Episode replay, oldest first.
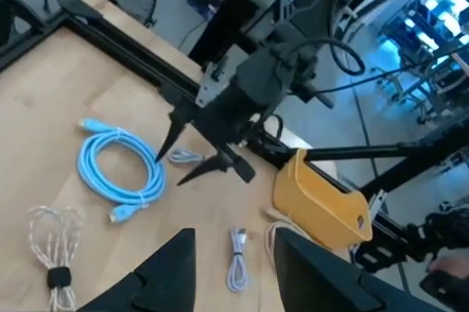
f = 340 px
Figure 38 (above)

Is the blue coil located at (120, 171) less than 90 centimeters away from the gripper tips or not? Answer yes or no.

yes

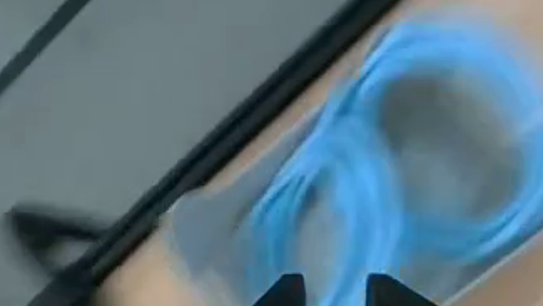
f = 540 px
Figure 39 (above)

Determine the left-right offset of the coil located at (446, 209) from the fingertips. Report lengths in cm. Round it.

right 9

